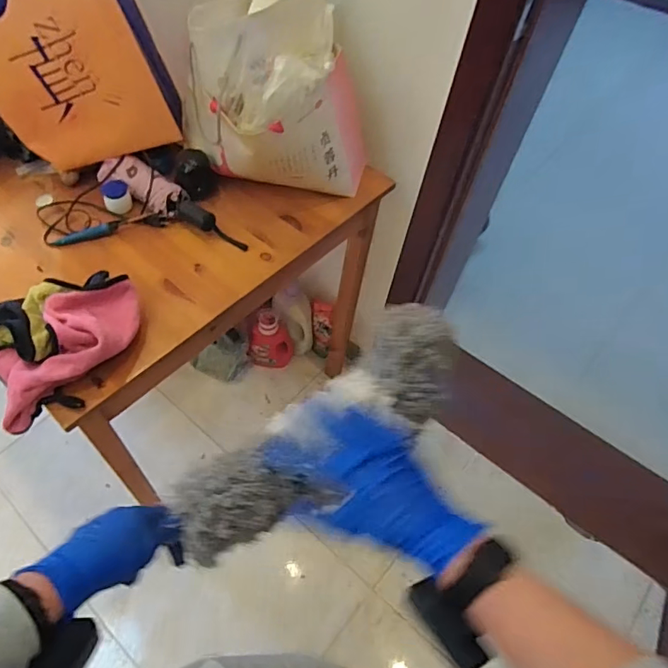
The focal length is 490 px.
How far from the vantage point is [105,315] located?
0.691 metres

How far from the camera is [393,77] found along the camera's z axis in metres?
0.898

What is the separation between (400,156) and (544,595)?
818 millimetres

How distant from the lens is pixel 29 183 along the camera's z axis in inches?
35.08

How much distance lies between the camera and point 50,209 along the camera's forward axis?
33.68 inches

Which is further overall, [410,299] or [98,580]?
[410,299]

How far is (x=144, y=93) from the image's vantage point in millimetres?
795

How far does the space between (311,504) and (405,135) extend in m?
0.722

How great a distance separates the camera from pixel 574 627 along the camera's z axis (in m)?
0.346

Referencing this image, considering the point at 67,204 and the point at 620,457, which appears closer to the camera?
the point at 67,204

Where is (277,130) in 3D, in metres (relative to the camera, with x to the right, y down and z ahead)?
(-0.093, -0.312, 0.762)

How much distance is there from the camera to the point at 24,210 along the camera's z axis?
85.0cm

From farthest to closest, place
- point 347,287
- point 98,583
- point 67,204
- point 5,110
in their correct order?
point 347,287 → point 67,204 → point 5,110 → point 98,583

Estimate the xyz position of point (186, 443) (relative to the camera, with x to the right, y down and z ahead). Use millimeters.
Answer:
(-460, 339, 1450)

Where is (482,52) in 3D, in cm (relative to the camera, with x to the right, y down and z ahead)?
(21.5, -41.9, 78.7)

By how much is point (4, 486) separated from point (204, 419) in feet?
1.860

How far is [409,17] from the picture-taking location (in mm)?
822

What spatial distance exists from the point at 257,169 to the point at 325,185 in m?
0.135

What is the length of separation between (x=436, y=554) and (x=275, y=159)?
65.5 cm

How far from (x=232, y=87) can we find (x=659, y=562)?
1489 millimetres

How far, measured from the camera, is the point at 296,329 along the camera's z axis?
1.473m

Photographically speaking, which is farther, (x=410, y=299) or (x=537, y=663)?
(x=410, y=299)

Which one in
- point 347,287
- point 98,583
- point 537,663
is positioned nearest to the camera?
point 537,663
